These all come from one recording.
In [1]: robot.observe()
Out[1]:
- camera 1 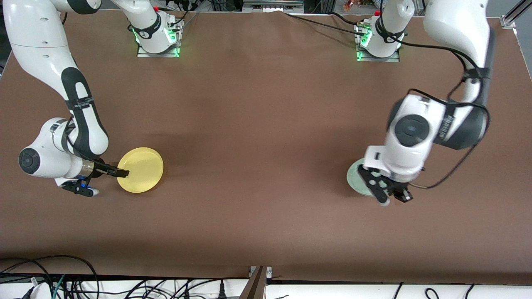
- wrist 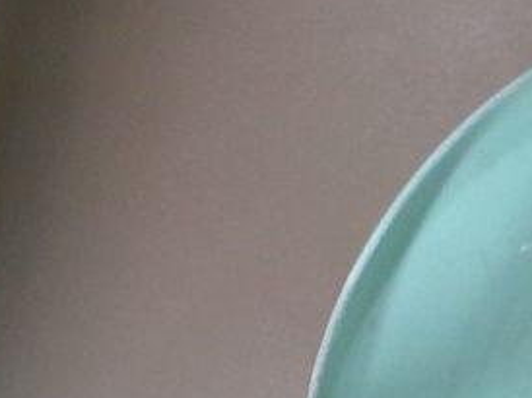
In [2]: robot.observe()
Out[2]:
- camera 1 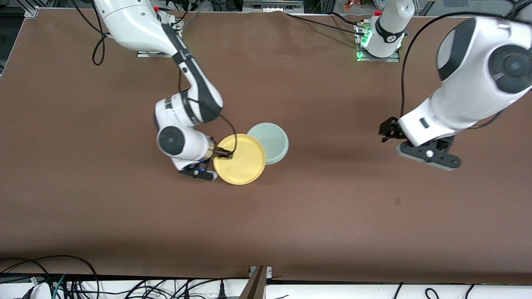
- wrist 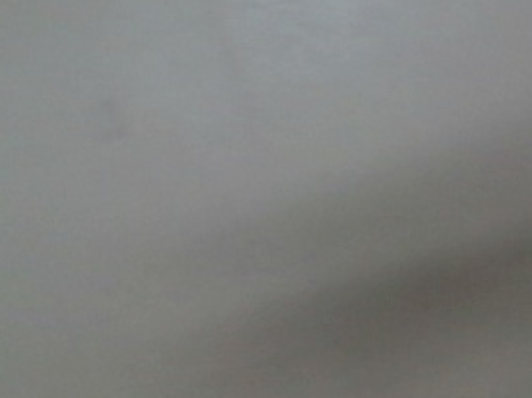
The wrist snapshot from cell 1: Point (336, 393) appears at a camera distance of 6.6 in.
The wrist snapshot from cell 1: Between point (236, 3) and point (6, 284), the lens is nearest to point (236, 3).
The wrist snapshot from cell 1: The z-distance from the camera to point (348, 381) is 6.7 in.
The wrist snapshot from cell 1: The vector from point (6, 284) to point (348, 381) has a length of 14.8 in.
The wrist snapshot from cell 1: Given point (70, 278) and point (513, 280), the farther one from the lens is point (70, 278).
